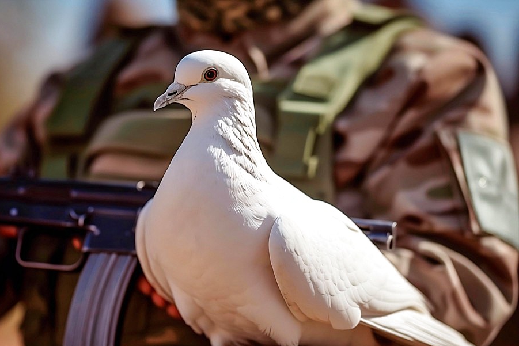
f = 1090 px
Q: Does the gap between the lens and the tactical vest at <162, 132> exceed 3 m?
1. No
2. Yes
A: 1. No
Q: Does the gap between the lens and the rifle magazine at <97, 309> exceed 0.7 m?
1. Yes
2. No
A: 1. Yes
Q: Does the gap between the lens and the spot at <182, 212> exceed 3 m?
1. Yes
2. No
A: 2. No
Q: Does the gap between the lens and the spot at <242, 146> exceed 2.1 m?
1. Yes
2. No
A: 2. No
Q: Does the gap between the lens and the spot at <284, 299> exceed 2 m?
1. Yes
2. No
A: 2. No
